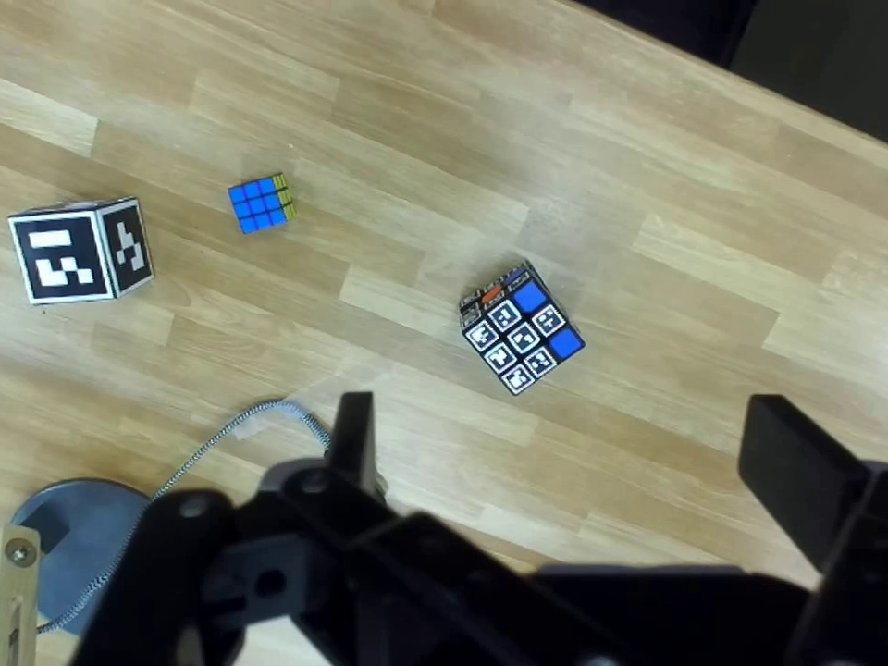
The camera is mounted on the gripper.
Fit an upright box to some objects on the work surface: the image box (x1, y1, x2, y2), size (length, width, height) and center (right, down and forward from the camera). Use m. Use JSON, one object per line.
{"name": "black and white marker cube", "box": [8, 197, 154, 304], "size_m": [0.058, 0.056, 0.058], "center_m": [-0.220, -0.055, 0.423]}
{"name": "blue Rubik's cube", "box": [228, 173, 296, 234], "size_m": [0.031, 0.029, 0.029], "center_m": [-0.112, -0.083, 0.428]}

